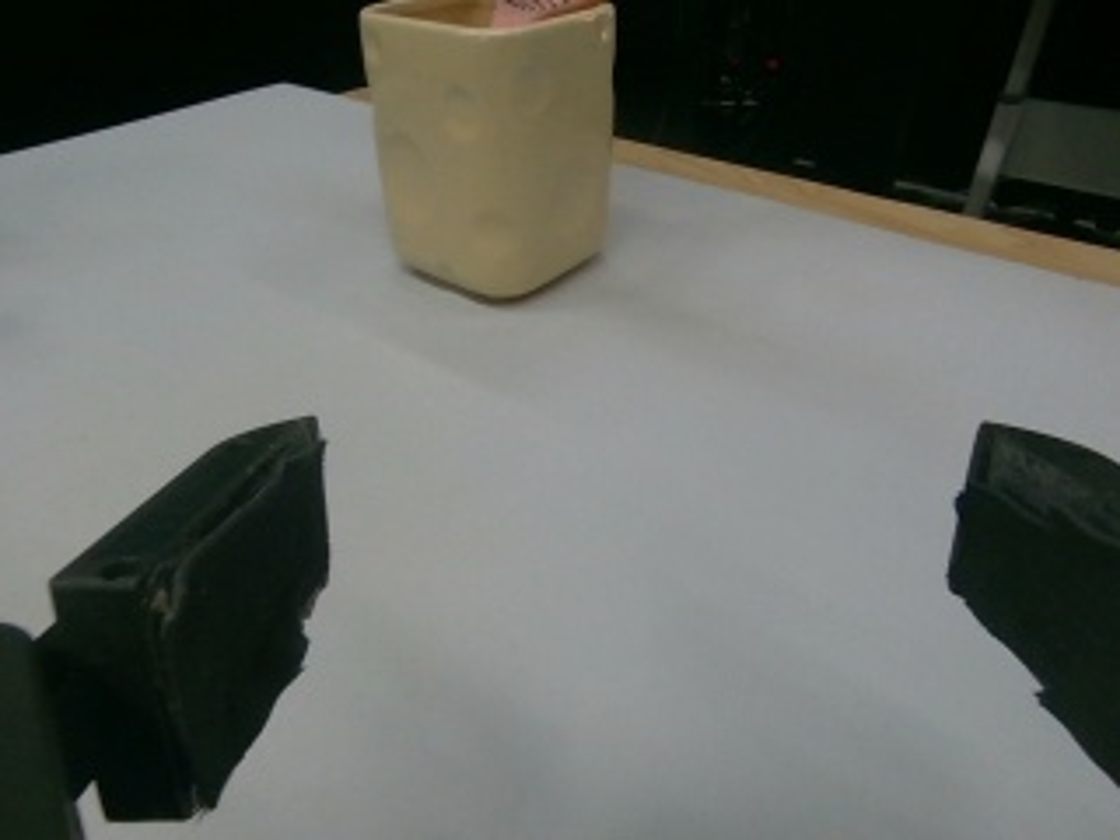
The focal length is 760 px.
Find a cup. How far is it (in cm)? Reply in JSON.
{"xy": [495, 148], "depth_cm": 28.8}
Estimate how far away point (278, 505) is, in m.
0.078
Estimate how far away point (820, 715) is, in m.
0.178
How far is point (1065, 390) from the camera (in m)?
0.280
